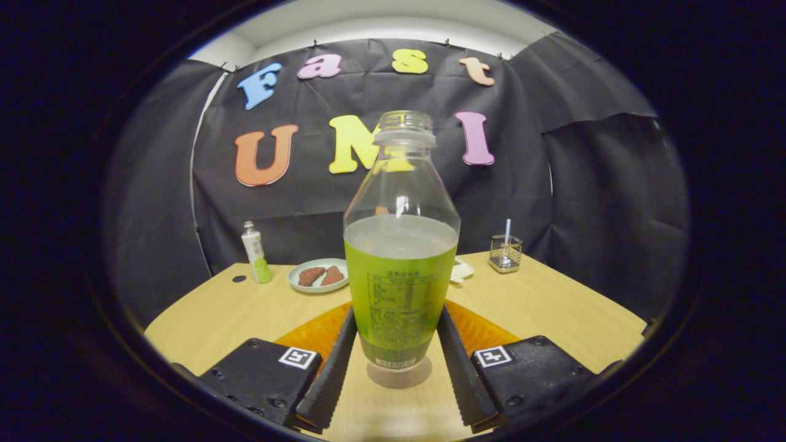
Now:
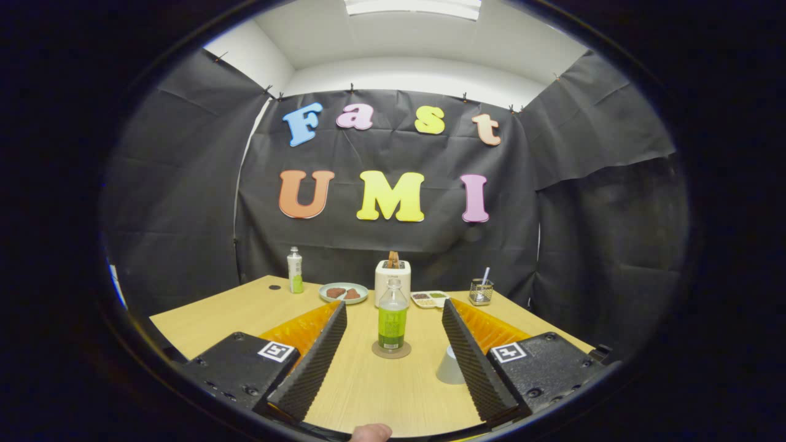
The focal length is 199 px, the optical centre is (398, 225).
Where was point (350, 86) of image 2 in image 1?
[313, 43]
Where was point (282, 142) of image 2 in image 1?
[236, 108]
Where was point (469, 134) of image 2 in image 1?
[458, 74]
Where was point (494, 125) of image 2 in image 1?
[484, 67]
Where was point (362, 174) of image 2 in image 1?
[332, 121]
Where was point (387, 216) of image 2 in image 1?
[368, 165]
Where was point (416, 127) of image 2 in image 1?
[393, 67]
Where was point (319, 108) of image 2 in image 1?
[278, 67]
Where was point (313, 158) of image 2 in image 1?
[272, 116]
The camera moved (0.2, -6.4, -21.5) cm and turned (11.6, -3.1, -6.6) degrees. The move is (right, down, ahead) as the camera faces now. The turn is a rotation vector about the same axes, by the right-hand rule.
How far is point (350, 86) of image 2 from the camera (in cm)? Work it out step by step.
In image 1: (313, 43)
Lens distortion: too large to triangulate
Depth by eye ≈ 96.5 cm
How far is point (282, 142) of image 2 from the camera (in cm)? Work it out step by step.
In image 1: (236, 108)
Lens distortion: too large to triangulate
Depth by eye ≈ 88.7 cm
